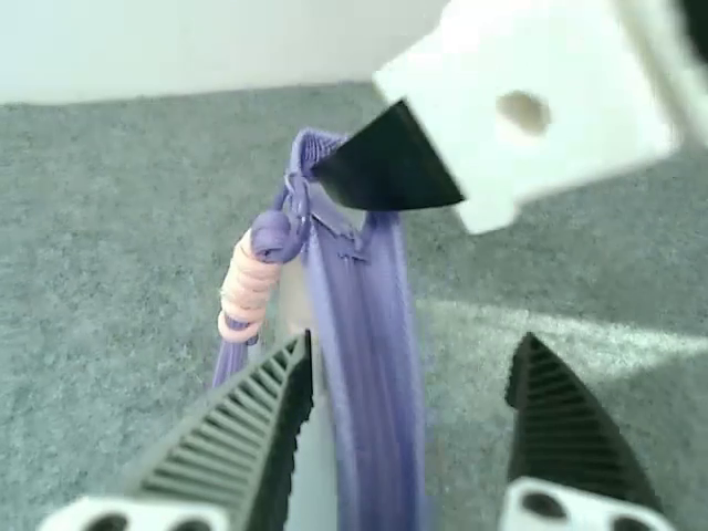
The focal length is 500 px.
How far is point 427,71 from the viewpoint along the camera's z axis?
0.091 metres

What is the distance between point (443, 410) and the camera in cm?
32.4

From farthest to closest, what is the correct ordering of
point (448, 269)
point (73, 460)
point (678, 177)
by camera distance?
point (678, 177) > point (448, 269) > point (73, 460)

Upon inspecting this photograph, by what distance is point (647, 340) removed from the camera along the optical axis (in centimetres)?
38.2

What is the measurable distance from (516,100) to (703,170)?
571mm

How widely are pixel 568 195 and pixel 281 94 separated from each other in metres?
0.303

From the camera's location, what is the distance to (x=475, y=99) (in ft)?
0.288

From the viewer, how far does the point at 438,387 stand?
13.15 inches

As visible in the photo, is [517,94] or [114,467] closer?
[517,94]

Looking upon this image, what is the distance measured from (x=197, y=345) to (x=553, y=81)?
0.296 m

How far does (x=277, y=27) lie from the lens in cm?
48.4

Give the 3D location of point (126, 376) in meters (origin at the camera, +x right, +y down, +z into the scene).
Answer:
(-0.139, 0.069, 0.311)

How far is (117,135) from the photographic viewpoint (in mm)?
447

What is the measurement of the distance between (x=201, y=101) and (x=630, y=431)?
460 millimetres

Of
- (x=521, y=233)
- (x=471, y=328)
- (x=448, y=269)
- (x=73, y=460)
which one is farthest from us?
(x=521, y=233)

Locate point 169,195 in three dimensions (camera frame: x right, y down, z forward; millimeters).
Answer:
(-149, -58, 410)

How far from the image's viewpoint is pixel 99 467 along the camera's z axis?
276 millimetres

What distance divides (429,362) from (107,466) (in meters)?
0.205

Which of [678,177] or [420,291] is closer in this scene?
[420,291]

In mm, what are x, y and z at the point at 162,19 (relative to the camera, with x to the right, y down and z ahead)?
(-168, -219, 445)

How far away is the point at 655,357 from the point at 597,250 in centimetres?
10.4

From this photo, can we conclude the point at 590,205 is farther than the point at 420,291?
Yes

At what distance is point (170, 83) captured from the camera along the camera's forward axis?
488mm
